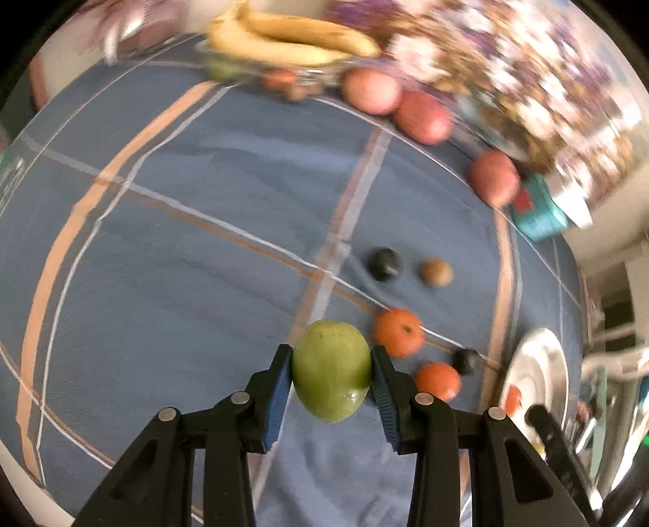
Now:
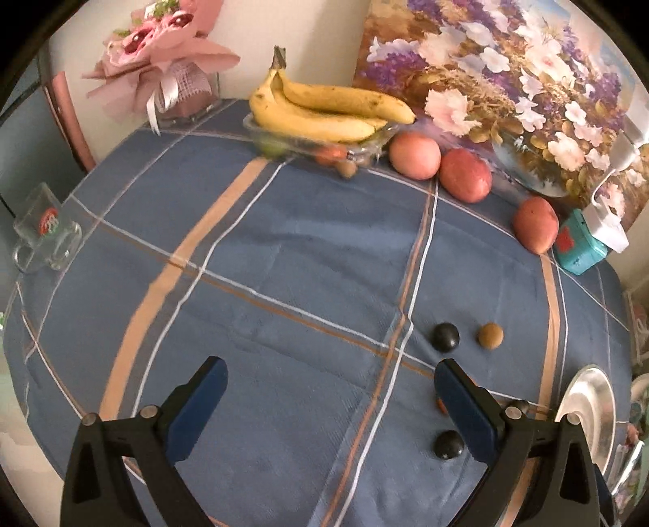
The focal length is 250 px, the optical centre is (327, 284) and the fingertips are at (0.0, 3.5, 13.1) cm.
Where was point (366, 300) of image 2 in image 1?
[298, 217]
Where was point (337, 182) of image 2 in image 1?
[283, 105]
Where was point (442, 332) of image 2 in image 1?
[381, 258]
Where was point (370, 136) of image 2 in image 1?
[326, 63]
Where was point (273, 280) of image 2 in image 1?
[198, 192]
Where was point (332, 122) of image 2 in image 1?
[288, 48]
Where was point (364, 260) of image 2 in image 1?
[299, 178]
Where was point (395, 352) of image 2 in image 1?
[326, 275]
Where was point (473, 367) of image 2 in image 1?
[414, 303]
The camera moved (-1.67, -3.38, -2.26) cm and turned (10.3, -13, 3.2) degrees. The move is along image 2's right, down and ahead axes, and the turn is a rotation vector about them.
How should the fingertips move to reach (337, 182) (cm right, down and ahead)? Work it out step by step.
Match in image 1: (283, 105)
Lens distortion: too large to triangulate
Estimated depth ≈ 30.1 cm
Right of the camera ≈ 1.3 cm
Down from the camera ≈ -13.0 cm
Offset = (right, down, depth) - fingertips = (1.3, -13.0, 30.1) - (0.0, 3.5, 13.1) = (1.3, -16.5, 17.0) cm
Would closing now pinch that exact spot? no
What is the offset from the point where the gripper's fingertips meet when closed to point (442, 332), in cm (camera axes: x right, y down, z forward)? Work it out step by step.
Match in image 1: (381, 258)
Lens distortion: too large to triangulate
Estimated depth ≈ 20.6 cm
Right of the camera ≈ 10.3 cm
Down from the camera ≈ 4.3 cm
Offset = (right, down, depth) - fingertips = (10.3, 4.3, 20.6) - (0.0, 3.5, 13.1) = (10.3, 0.8, 7.5) cm
Would closing now pinch that exact spot? no
